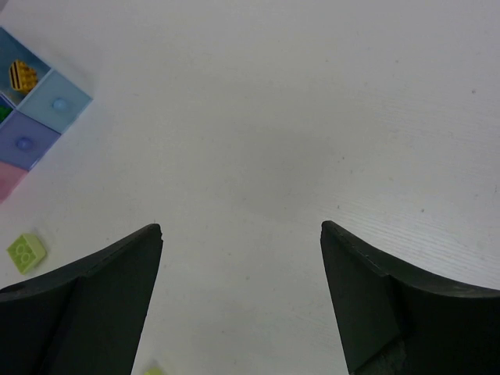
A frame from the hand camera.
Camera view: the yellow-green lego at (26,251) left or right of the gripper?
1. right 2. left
2. left
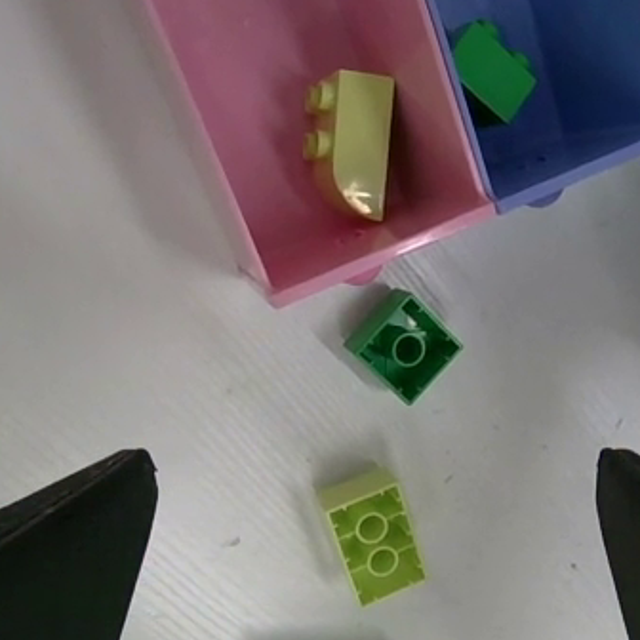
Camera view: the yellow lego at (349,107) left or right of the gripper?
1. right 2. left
2. left
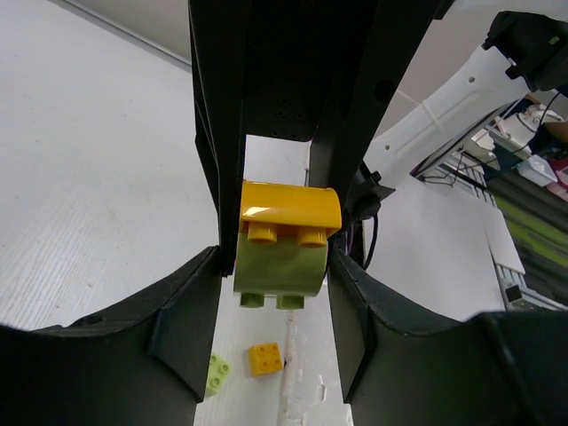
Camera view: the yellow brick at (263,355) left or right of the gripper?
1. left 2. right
1. left
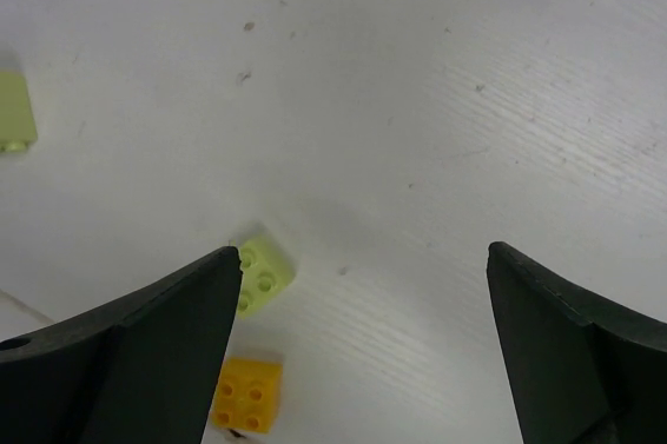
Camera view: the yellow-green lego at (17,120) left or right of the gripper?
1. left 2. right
1. left
